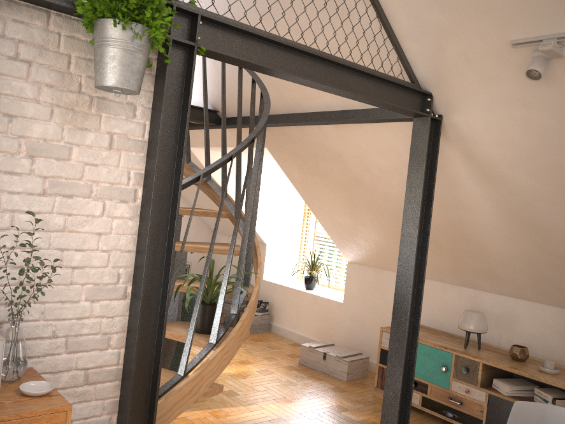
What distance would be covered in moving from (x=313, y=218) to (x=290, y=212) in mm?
325

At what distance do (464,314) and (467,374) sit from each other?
50cm

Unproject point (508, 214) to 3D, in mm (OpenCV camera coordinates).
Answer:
(1641, 15, 4098)

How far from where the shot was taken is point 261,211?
738 centimetres

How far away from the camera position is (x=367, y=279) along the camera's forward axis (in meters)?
6.15

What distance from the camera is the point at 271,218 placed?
7.50m

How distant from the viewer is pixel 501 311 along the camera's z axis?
4985 mm

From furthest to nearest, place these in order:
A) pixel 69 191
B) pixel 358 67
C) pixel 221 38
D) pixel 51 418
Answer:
1. pixel 358 67
2. pixel 221 38
3. pixel 69 191
4. pixel 51 418

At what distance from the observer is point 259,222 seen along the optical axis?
738 cm

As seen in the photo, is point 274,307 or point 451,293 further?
point 274,307

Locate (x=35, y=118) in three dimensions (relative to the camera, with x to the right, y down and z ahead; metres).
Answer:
(-0.95, -0.36, 2.16)

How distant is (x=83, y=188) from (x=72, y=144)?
185mm

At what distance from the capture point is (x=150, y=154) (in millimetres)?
2448

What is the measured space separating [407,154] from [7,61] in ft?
9.64

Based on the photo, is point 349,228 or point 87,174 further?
point 349,228

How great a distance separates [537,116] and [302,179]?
2.62m

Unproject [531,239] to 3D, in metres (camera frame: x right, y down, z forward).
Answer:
(1.83, 0.20, 4.16)

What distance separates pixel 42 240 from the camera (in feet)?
7.30

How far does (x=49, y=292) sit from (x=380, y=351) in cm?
361

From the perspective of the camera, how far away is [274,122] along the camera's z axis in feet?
15.9

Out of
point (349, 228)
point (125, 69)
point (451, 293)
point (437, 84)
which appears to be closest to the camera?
point (125, 69)

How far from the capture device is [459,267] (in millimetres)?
5059

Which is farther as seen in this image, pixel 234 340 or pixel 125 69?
pixel 234 340
